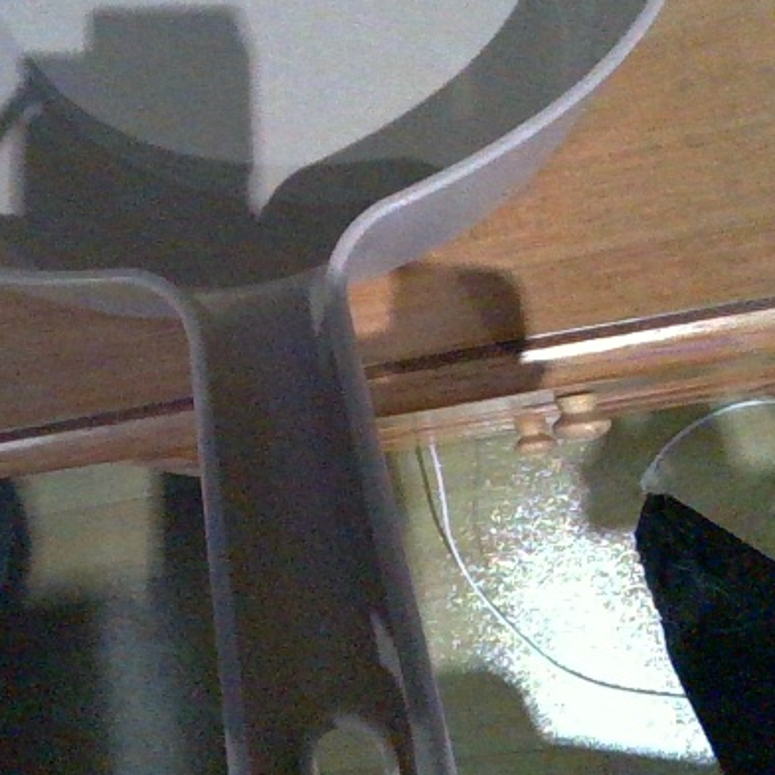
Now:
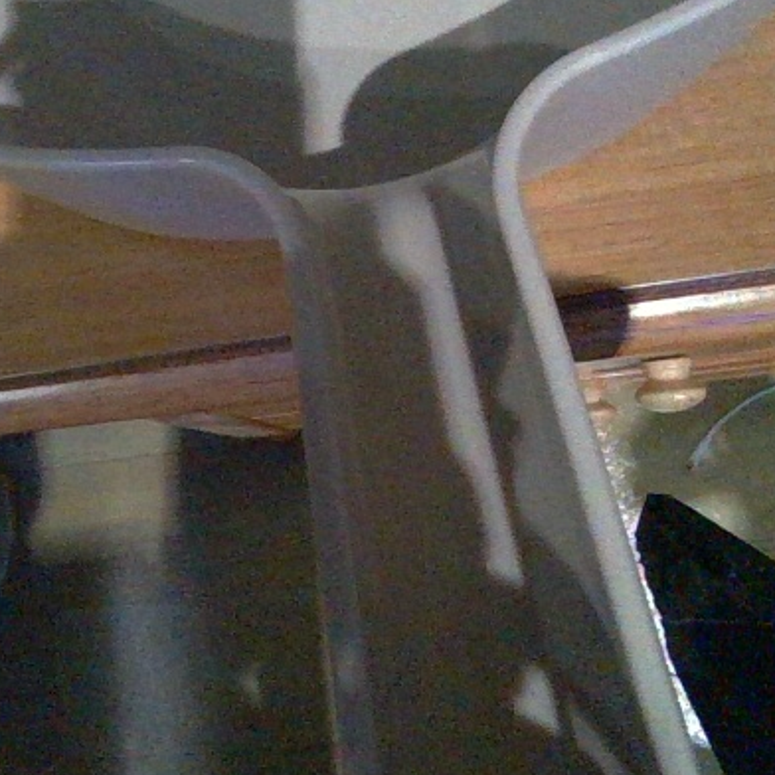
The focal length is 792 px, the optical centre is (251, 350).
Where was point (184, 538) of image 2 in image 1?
[169, 577]
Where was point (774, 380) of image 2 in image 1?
[710, 408]
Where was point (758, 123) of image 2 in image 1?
[573, 217]
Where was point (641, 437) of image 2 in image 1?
[593, 464]
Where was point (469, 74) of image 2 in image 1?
[357, 182]
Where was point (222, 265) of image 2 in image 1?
[169, 337]
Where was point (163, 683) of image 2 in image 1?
[152, 718]
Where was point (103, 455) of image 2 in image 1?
[91, 501]
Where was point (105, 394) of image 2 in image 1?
[79, 442]
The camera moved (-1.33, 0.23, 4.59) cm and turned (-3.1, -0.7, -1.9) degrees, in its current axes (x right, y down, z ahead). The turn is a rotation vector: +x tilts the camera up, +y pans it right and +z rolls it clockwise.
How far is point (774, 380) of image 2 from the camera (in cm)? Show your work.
In image 1: (710, 408)
Lens distortion: small
Corrected for the turn = (710, 408) rotated by (3.1, 0.7, 1.9) degrees = (720, 381)
Parallax in x = 720 - 774 = -54 px
Pixels from centre = 720 - 251 = 469 px
Depth = (focal length × move right - pixels from centre × move ahead) / parallax = (792 × (-1.33) - 469 × 4.59) / (-54) = (-1053.36 - 2152.71) / (-54) = -3206.07 / (-54) = 59.4 cm
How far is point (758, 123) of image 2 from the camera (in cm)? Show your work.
In image 1: (573, 217)
Lens distortion: small
Corrected for the turn = (573, 217) rotated by (3.1, 0.7, 1.9) degrees = (593, 183)
Parallax in x = 593 - 758 = -165 px
Pixels from centre = 593 - 251 = 342 px
Depth = (focal length × move right - pixels from centre × move ahead) / parallax = (792 × (-1.33) - 342 × 4.59) / (-165) = (-1053.36 - 1569.78) / (-165) = -2623.14 / (-165) = 15.9 cm
